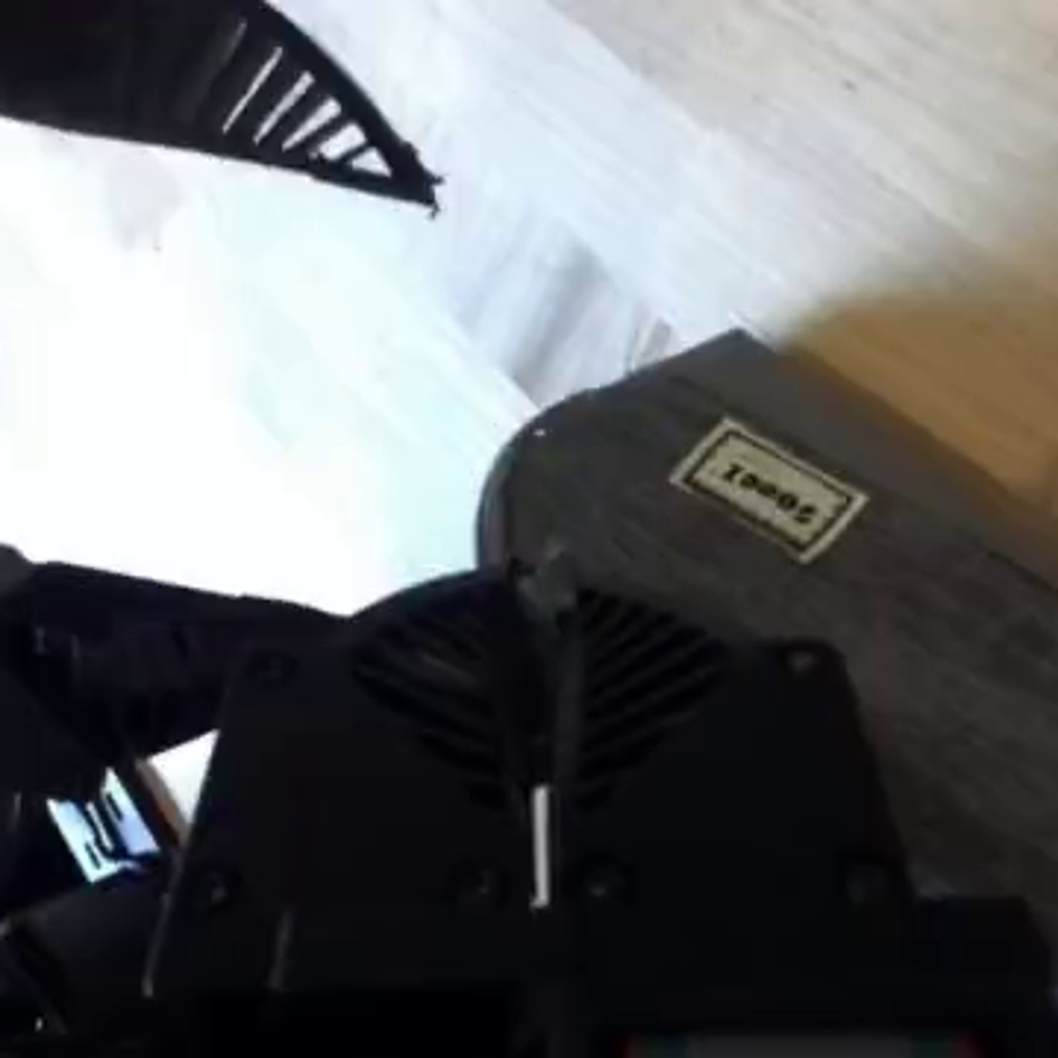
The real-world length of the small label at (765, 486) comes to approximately 3.6 cm.
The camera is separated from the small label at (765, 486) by 22.6 cm.
